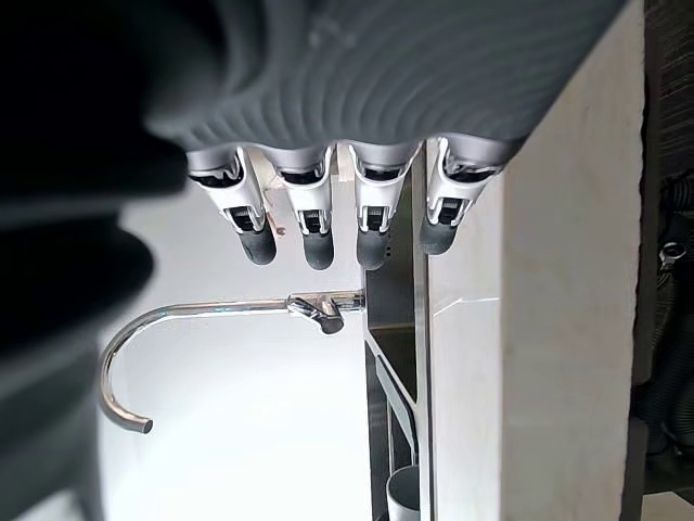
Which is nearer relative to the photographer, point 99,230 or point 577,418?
point 99,230

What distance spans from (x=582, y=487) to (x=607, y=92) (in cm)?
15.6

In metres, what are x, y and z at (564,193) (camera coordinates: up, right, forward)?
(0.032, 0.088, 0.130)

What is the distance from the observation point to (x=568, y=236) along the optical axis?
0.434 ft

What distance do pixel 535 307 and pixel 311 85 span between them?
0.399 ft

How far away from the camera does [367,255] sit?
16.9 cm

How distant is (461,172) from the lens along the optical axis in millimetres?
102

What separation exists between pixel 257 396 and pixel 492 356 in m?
1.088

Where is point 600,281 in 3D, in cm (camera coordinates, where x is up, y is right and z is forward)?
(-0.2, 10.6, 13.5)

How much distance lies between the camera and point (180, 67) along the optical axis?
4.5cm

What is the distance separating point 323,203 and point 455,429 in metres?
0.134

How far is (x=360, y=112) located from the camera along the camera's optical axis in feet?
0.199

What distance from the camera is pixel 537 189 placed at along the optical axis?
129 millimetres

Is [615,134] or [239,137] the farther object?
[615,134]

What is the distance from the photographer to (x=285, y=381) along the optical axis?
44.00 inches

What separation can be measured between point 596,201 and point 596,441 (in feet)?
0.318

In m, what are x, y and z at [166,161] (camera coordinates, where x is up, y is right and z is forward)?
(0.019, -0.027, 0.057)

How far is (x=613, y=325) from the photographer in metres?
0.136

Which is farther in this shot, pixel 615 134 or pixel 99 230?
pixel 615 134

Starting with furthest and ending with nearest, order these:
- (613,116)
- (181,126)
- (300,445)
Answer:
(300,445), (613,116), (181,126)

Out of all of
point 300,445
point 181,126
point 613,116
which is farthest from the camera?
point 300,445

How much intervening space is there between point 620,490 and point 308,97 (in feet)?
0.652

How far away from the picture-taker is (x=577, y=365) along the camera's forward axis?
13.7 centimetres
